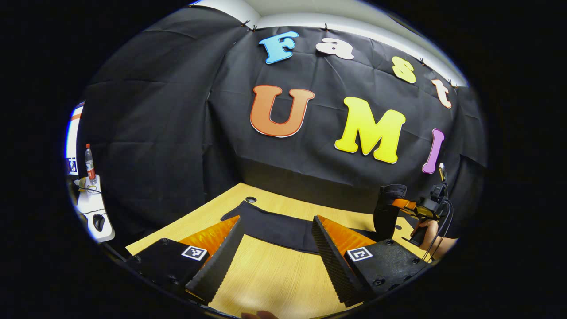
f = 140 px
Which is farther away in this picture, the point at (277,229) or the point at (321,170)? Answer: Between the point at (277,229) and the point at (321,170), the one lying at greater depth is the point at (321,170).
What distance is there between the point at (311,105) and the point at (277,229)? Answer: The point at (277,229) lies at a distance from the point at (311,105) of about 0.63 m.
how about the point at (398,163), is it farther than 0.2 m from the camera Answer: Yep.
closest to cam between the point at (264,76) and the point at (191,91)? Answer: Weighing the point at (264,76) against the point at (191,91) for camera distance, the nearer is the point at (191,91).
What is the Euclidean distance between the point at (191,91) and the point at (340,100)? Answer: From the point at (191,91) to the point at (340,100) it is 0.78 m.
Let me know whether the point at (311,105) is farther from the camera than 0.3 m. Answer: Yep.
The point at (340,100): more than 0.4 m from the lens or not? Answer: Yep.
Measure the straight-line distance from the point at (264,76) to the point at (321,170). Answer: The Euclidean distance from the point at (264,76) to the point at (321,170) measures 0.67 m.
